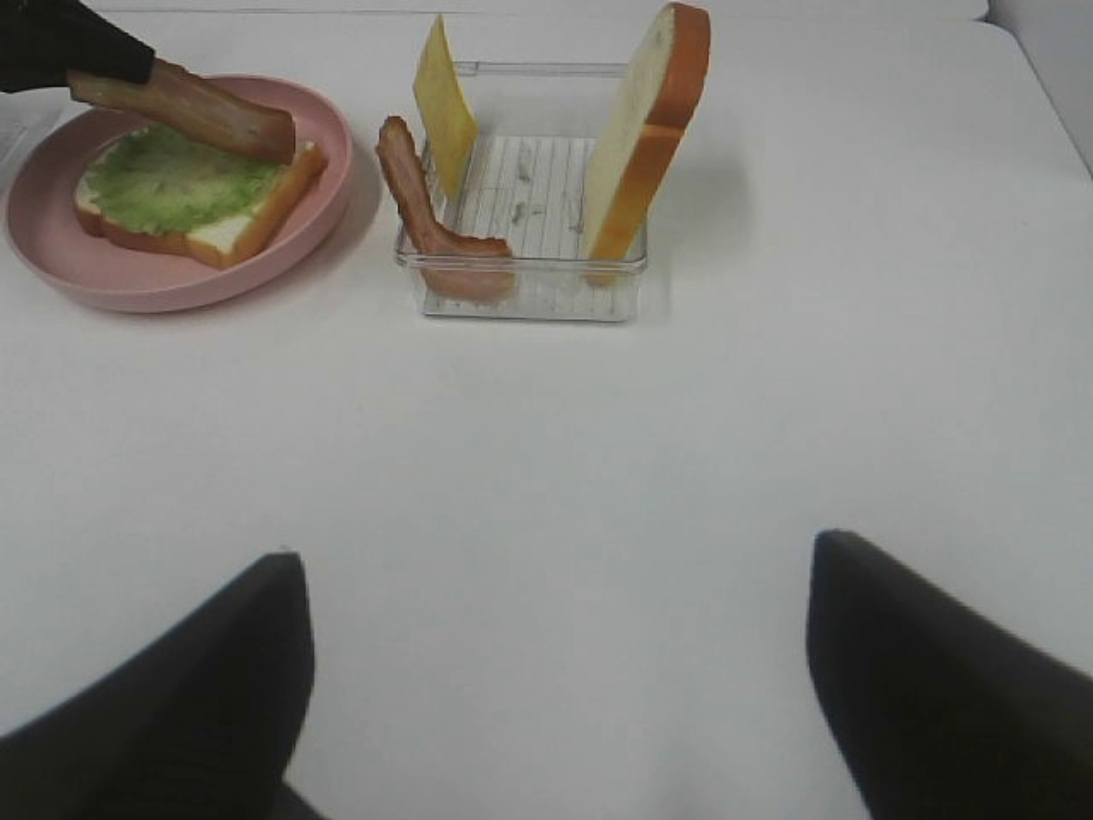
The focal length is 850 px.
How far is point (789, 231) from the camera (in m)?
0.510
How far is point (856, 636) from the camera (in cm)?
10.5
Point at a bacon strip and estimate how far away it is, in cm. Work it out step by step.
Position in the image: (176, 98)
Edges: (176, 129), (194, 76)
Apparent span = √((194 - 176)² + (129 - 76)²) = 56 px
True span ≈ 3.1 cm
Depth = focal length · true span / apparent span = 850 · 3.1 / 56 = 47.1 cm
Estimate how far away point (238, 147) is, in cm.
50.4
